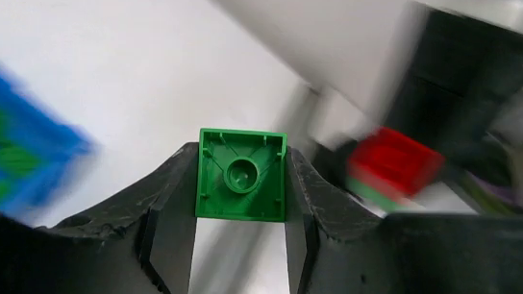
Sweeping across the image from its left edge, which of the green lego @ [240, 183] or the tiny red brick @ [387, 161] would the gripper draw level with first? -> The green lego.
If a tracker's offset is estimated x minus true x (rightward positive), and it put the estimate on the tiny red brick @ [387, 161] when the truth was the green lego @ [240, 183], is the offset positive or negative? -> Positive.
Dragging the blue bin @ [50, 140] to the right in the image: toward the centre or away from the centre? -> Toward the centre.
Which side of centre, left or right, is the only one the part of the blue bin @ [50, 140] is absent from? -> Right.
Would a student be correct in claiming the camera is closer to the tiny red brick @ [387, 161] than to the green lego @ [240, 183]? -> No.
